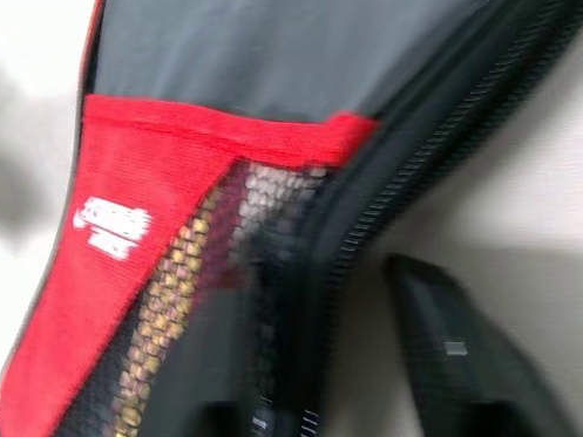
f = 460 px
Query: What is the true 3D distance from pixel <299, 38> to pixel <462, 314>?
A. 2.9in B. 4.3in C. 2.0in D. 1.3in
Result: A
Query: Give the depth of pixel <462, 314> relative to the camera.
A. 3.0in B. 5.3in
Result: A
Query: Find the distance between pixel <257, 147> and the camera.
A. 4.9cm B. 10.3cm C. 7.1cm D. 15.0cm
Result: B
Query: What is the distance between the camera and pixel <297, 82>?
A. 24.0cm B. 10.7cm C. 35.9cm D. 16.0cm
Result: B
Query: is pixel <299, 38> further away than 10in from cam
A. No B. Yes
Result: A
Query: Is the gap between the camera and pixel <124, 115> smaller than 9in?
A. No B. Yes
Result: B
